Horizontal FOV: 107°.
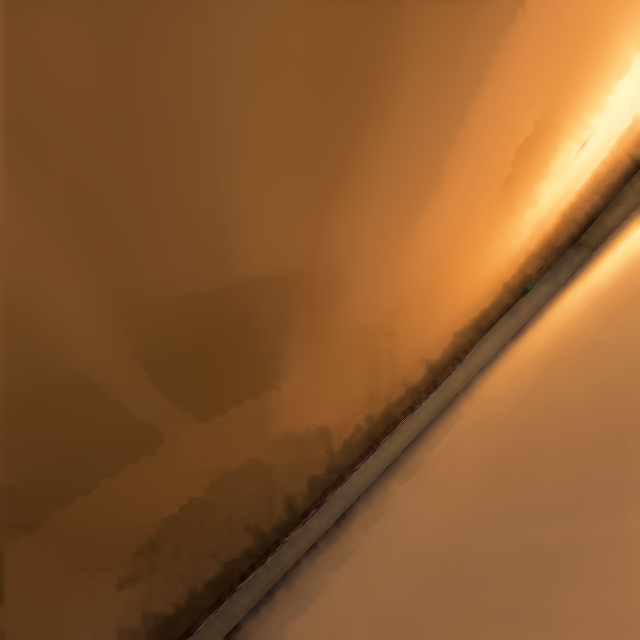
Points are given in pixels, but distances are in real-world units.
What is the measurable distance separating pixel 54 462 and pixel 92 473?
0.070ft

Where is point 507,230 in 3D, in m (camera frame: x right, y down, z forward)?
(0.237, -0.113, 0.296)

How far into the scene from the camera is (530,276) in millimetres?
896

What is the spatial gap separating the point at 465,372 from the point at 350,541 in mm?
1330

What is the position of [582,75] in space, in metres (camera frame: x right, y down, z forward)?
(0.191, -0.178, 0.170)

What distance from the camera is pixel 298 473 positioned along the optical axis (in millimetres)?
397

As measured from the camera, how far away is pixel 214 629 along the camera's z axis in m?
1.034

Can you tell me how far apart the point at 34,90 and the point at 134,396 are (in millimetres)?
93

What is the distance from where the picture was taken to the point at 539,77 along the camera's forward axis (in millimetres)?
138

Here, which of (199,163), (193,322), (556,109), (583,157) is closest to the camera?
(199,163)

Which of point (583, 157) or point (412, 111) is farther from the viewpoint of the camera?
point (583, 157)

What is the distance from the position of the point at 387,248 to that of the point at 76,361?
0.151 m

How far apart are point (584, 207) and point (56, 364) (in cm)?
105.0

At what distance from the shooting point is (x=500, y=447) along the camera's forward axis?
0.083 meters

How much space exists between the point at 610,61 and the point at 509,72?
0.555 feet

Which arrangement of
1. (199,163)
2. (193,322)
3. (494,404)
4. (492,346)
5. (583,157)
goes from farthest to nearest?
(492,346)
(583,157)
(494,404)
(193,322)
(199,163)

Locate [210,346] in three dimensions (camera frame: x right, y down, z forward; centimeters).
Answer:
(-4.9, 1.2, 10.4)

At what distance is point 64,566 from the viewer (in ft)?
0.446

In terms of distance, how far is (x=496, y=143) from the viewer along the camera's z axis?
0.152 metres

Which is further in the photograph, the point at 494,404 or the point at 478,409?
the point at 478,409

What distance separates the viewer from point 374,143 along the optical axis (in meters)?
0.094

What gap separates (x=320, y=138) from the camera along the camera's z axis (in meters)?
0.079
